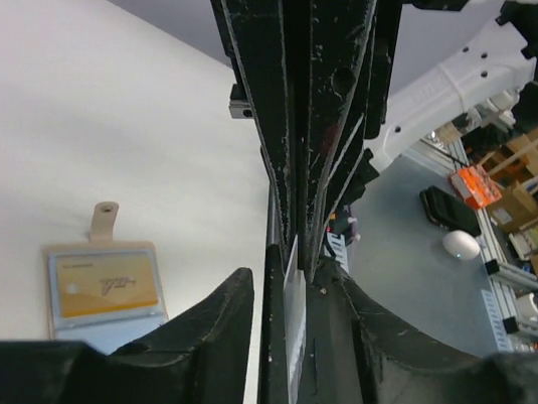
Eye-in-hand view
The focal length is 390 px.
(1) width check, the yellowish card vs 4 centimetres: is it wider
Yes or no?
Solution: yes
